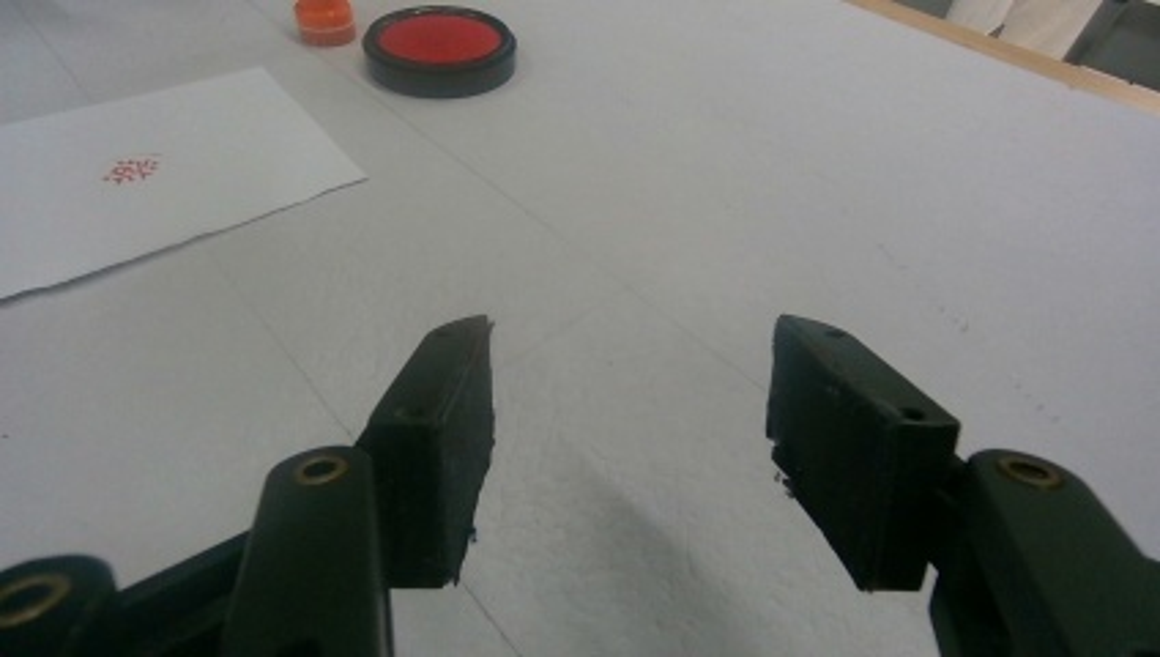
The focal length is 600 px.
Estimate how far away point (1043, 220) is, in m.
0.228
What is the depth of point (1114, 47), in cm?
119.5
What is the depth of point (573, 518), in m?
0.136
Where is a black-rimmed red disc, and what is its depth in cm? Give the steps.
Position in the image: (441, 47)
Edge pixels: (365, 52), (512, 52)
Size in the image = 512 - 365 = 147 px
Actual size ≈ 6.4 cm
Distance from the camera = focal length × actual size / size in the image = 600 × 6.4 / 147 = 26.1 cm
